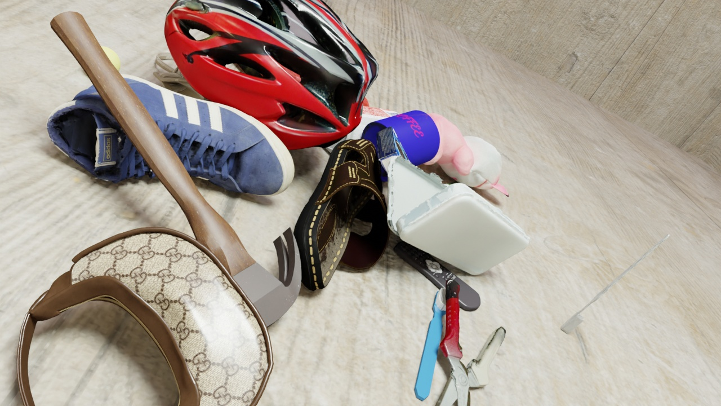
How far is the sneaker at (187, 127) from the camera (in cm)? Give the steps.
Edges: (46, 127), (287, 149)
Physical span across the line of sight ≈ 24.3 cm
Span in pixels = √((287 − 46)² + (149 − 127)²) = 242 px
Focal length ≈ 520 px
Depth = focal length × physical span ÷ span in pixels = 520 × 24.3 ÷ 242 = 52.2 cm
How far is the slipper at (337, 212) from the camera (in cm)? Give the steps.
Edges: (348, 139), (348, 269)
Physical span across the line of sight ≈ 14.7 cm
Span in pixels = 269 − 139 = 130 px
Depth = focal length × physical span ÷ span in pixels = 520 × 14.7 ÷ 130 = 58.8 cm
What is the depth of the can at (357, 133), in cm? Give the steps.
Edges: (325, 150), (387, 110)
Physical span across the line of sight ≈ 11.6 cm
Span in pixels = √((387 − 325)² + (150 − 110)²) = 74 px
Depth = focal length × physical span ÷ span in pixels = 520 × 11.6 ÷ 74 = 81.5 cm
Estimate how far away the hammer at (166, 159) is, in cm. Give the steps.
Edges: (63, 12), (295, 298)
Physical span across the line of sight ≈ 32.0 cm
Span in pixels = √((295 − 63)² + (298 − 12)²) = 368 px
Depth = focal length × physical span ÷ span in pixels = 520 × 32.0 ÷ 368 = 45.2 cm
